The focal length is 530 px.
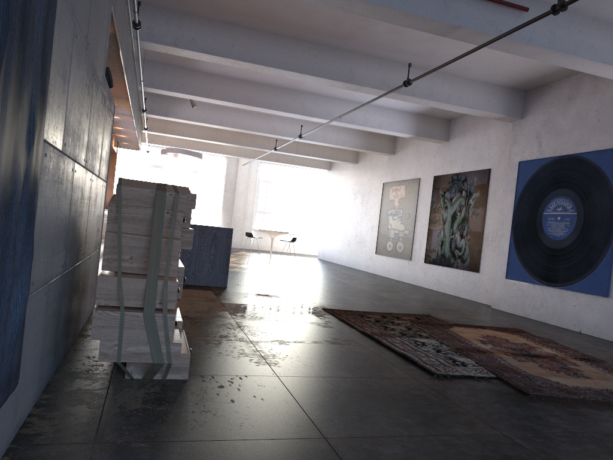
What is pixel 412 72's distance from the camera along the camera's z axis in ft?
29.0

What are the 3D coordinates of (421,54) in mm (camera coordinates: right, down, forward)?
(1440, -2906, 8252)

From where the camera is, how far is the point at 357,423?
3.01m

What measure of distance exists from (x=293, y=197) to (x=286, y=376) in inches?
776

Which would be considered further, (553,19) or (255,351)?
(553,19)

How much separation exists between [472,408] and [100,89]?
368 centimetres

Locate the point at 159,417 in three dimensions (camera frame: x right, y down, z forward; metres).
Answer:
(-0.89, 0.92, 2.78)

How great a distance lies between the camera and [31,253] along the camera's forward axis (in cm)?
204

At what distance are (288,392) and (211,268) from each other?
5.34 metres

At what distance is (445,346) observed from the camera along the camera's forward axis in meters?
5.47

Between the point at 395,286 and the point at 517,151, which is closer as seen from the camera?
the point at 517,151

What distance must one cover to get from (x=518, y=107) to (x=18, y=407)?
30.0ft

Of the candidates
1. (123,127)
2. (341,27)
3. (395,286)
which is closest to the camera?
(341,27)

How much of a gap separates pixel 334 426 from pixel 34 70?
2.22m

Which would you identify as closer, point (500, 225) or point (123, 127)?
point (500, 225)

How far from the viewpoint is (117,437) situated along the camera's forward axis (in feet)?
8.14

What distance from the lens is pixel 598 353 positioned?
6217 millimetres

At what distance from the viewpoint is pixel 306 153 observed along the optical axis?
56.7ft

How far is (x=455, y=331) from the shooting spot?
6.42 meters

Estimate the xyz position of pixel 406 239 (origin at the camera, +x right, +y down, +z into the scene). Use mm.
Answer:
(2020, -61, 13893)

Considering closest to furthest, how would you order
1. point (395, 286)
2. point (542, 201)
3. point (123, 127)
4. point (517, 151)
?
point (542, 201) < point (517, 151) < point (123, 127) < point (395, 286)

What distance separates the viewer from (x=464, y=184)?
1154 centimetres

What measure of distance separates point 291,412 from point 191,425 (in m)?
0.61
